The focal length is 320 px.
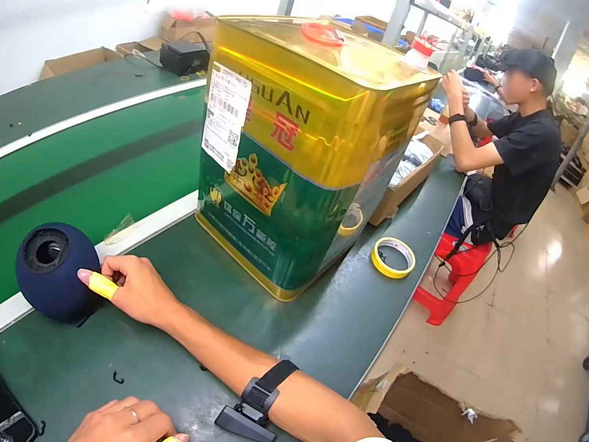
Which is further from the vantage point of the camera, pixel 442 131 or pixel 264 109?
pixel 442 131

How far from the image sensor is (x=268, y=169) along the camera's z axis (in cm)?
35.1

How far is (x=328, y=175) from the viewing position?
1.031 ft

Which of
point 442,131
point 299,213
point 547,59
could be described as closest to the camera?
point 299,213

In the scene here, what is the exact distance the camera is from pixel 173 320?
35.4cm

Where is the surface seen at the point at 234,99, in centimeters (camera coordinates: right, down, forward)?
(-7.1, -13.9, 34.0)

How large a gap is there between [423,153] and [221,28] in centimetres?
60.9

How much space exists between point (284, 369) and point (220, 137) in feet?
0.971

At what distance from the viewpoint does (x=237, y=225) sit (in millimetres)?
443

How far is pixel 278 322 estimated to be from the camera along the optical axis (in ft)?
1.518

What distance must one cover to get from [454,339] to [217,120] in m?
1.556

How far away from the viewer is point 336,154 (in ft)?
0.950

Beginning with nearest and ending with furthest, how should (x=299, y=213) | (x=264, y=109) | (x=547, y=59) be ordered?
(x=264, y=109)
(x=299, y=213)
(x=547, y=59)

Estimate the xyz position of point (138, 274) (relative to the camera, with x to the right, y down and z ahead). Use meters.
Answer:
(-0.204, 0.074, 0.372)

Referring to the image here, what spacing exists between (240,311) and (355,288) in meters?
0.201

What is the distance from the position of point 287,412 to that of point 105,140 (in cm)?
66.2

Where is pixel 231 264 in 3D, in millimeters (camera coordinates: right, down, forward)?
(-103, 73, 510)

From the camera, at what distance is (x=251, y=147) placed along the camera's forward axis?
1.163 feet

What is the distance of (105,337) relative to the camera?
1.185ft

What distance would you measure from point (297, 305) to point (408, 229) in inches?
12.91

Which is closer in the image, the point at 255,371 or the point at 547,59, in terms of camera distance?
the point at 255,371

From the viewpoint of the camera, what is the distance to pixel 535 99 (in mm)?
814

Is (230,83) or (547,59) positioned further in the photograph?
(547,59)
